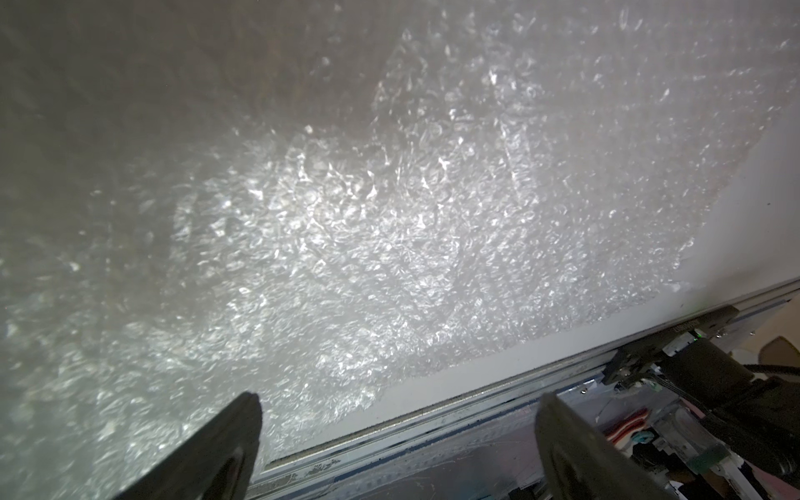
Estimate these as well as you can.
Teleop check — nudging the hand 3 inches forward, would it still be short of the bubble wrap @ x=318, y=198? No.
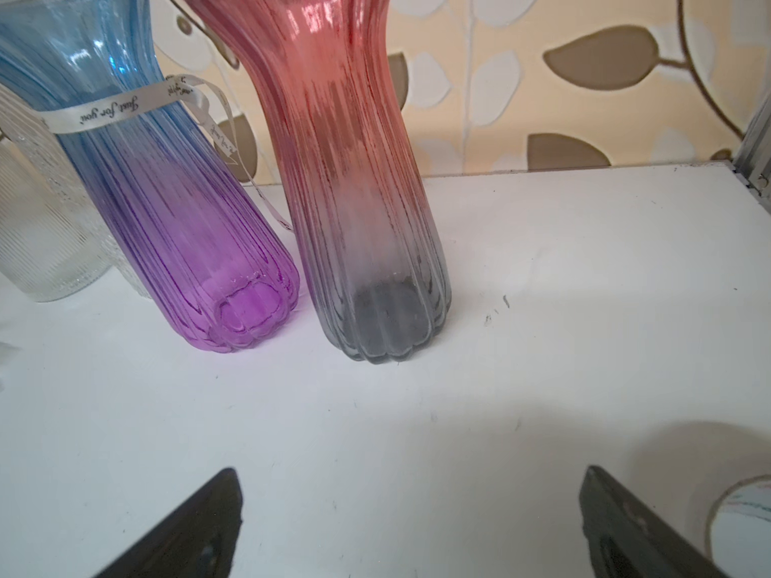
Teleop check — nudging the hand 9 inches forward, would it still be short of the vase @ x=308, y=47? No.
